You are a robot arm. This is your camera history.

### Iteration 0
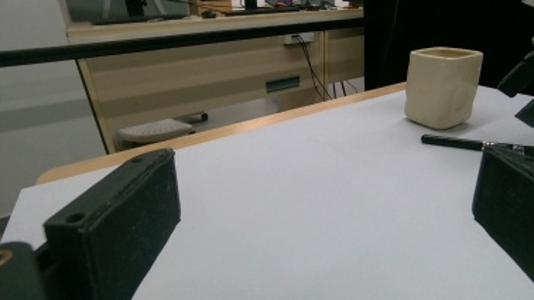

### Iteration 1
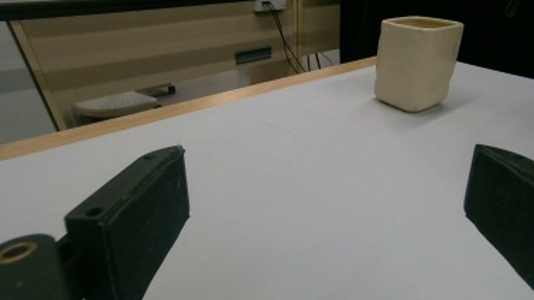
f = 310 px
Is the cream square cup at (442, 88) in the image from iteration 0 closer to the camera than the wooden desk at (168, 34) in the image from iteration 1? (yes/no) yes
